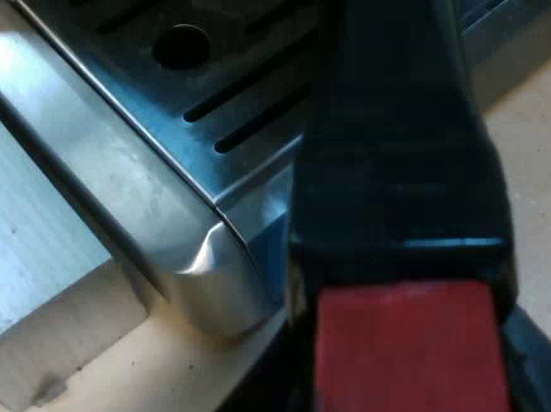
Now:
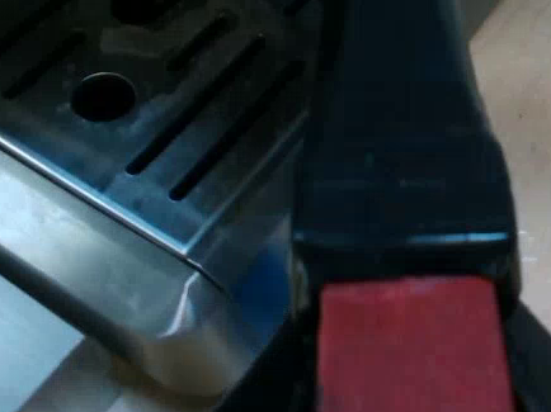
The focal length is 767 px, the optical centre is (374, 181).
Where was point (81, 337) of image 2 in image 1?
[110, 257]
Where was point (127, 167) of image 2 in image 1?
[185, 115]
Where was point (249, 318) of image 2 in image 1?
[267, 276]
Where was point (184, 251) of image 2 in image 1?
[215, 200]
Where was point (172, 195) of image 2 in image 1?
[217, 148]
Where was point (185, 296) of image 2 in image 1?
[208, 241]
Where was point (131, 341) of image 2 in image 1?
[155, 272]
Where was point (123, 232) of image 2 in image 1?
[168, 172]
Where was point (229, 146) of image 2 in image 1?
[281, 112]
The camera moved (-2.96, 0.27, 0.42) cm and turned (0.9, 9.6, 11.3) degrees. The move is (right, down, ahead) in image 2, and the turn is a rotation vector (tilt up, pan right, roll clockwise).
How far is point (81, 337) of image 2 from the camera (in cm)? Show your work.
Match in image 1: (110, 257)
Lens distortion: small
Without the rotation = (110, 257) rotated by (-0.9, -9.6, -11.3) degrees = (-20, 343)
Disparity in x = -20 - 81 = -101 px
Pixels from centre = -20 - 374 = -394 px
Depth = (focal length × move right - pixels from centre × move ahead) / disparity = (767 × (-2.96) - (-394) × 0.42) / (-101) = (-2270.32 - (-165.48)) / (-101) = -2104.84 / (-101) = 20.8 cm
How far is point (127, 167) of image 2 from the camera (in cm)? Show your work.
Match in image 1: (185, 115)
Lens distortion: small
Without the rotation = (185, 115) rotated by (-0.9, -9.6, -11.3) degrees = (34, 177)
Disparity in x = 34 - 127 = -93 px
Pixels from centre = 34 - 374 = -340 px
Depth = (focal length × move right - pixels from centre × move ahead) / disparity = (767 × (-2.96) - (-340) × 0.42) / (-93) = (-2270.32 - (-142.8)) / (-93) = -2127.52 / (-93) = 22.9 cm
